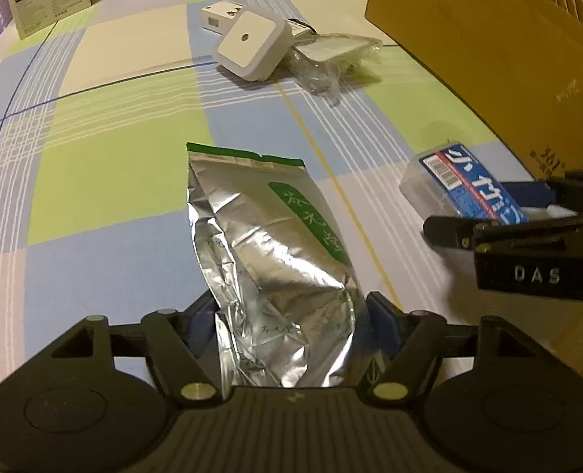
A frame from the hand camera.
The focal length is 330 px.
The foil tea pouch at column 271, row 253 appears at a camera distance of 132 mm.
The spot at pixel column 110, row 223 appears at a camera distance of 184 mm.
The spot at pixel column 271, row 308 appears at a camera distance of 127 mm.
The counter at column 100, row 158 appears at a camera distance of 211 mm.
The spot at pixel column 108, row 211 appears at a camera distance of 189 mm.
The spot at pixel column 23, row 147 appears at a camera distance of 210 mm.
